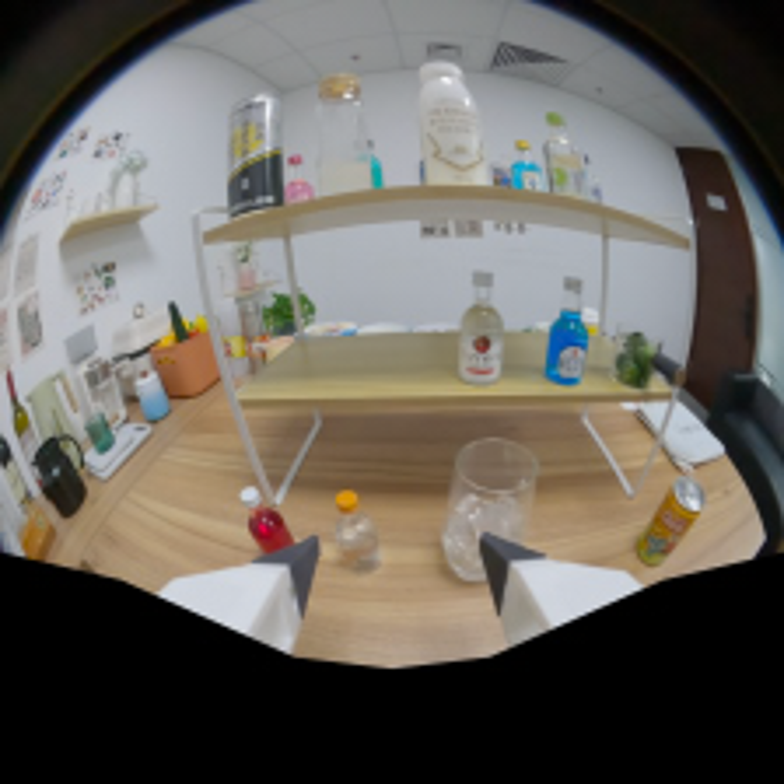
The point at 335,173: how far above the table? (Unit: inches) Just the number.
13.8
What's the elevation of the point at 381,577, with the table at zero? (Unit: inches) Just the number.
0.0
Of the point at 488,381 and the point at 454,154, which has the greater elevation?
point at 454,154
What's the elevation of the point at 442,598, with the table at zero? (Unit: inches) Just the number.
0.0
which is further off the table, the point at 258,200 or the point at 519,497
point at 258,200
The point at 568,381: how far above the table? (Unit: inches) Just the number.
6.4
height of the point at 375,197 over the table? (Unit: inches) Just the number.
12.6
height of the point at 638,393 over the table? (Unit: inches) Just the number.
6.2
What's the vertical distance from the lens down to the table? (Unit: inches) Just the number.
11.1
